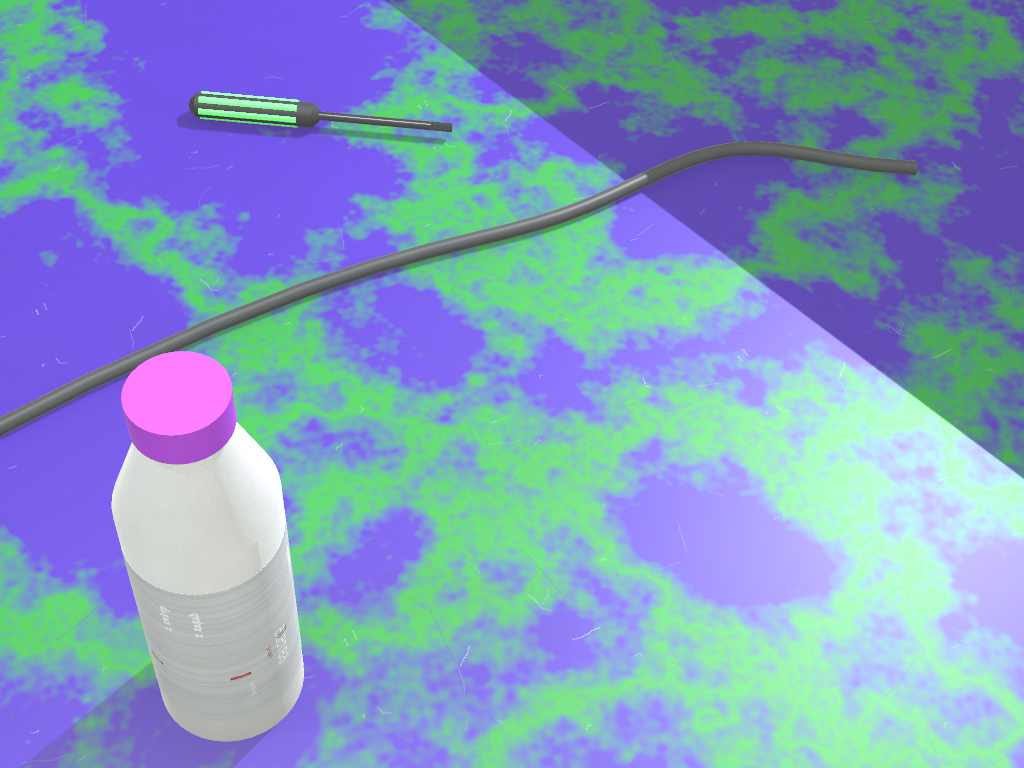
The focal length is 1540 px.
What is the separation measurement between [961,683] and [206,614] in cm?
27.1

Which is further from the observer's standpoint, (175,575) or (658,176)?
(658,176)

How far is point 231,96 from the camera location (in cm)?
72.5

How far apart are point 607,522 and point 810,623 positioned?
0.279 ft

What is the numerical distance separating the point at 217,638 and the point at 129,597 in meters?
0.099

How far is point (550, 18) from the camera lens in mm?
793

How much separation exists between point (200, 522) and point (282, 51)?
0.390 metres

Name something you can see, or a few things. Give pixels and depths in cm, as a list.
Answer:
- screwdriver (288, 112): 72.2 cm

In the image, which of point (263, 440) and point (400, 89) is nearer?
point (263, 440)

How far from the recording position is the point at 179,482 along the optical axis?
42.9 centimetres

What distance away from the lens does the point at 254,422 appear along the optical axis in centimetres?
61.6

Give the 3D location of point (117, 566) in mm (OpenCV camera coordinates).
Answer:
(-146, 68, 570)

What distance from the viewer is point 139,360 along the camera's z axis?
0.627 meters

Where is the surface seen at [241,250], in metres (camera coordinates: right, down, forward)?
(-0.119, -0.059, 0.677)

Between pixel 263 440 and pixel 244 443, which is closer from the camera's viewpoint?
pixel 244 443

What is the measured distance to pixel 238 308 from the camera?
0.646 metres

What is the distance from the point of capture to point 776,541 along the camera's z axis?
58.9 cm

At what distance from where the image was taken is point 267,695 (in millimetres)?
513
